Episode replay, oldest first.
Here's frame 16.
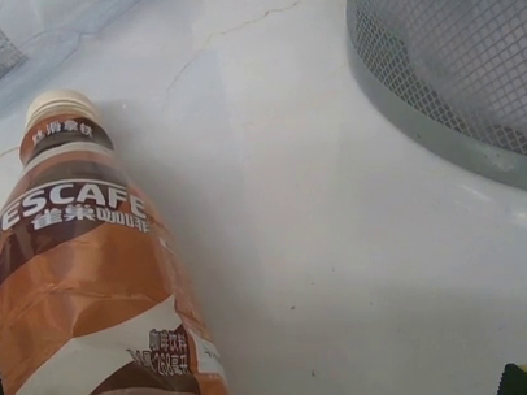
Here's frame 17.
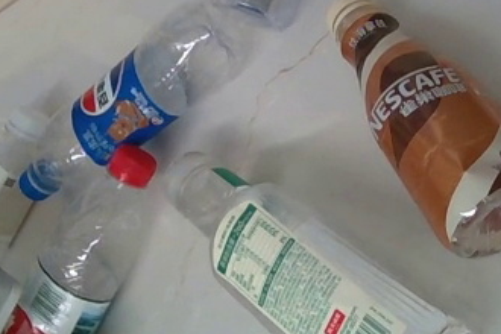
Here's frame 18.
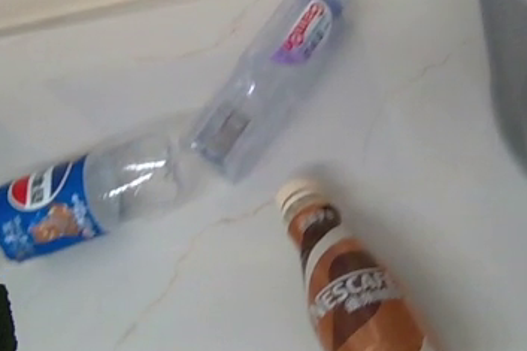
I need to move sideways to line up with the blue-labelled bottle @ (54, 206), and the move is 7 inches to the left.
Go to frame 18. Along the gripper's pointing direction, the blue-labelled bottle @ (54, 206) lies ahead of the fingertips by 11 inches.
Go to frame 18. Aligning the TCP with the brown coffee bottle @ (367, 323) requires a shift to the right.
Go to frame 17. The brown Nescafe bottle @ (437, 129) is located 7 inches from the end effector's fingertips.
